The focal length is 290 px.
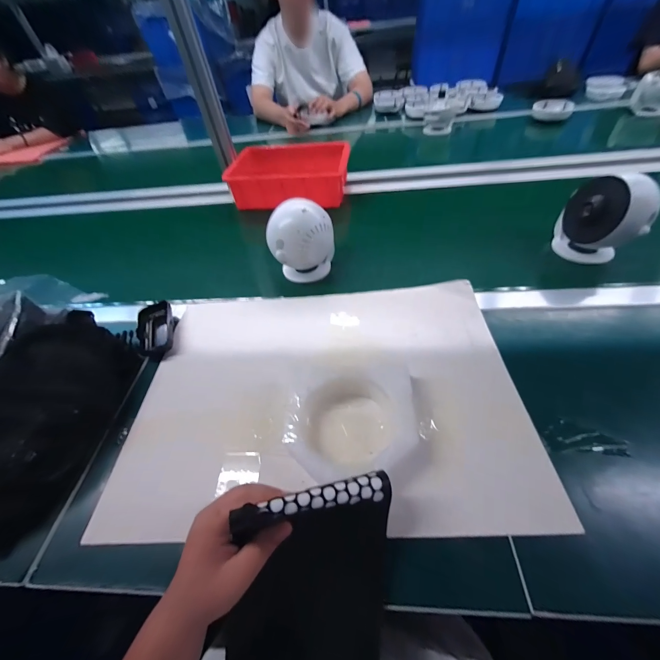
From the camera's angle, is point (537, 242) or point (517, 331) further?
point (537, 242)

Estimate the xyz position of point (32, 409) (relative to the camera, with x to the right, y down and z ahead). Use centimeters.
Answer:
(-34.6, 9.3, 33.6)

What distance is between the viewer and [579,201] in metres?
0.480

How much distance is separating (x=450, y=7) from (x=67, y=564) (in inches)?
103.33

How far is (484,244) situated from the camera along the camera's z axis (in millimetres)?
738

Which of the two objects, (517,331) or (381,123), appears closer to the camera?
(517,331)

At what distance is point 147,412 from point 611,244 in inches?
29.46

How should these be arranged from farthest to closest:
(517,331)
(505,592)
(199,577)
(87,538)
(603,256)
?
(603,256) → (517,331) → (87,538) → (505,592) → (199,577)

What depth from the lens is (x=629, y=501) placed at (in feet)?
0.937

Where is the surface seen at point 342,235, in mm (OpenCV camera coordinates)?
(35, -265, 808)

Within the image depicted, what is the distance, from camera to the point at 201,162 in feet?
5.836

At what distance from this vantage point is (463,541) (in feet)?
0.913

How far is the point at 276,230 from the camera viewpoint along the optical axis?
47.1cm

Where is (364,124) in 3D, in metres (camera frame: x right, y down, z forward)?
(0.155, -0.925, 1.302)

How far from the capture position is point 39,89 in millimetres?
1158

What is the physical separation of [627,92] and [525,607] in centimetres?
157.8

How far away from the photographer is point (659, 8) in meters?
1.033

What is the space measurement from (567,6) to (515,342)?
231.9cm

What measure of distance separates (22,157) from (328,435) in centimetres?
178.6

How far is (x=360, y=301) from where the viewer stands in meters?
0.483

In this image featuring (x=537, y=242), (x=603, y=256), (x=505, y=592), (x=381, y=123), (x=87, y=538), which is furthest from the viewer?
(x=381, y=123)

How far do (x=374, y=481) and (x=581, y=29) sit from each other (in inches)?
104.05

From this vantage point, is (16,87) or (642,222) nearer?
(642,222)
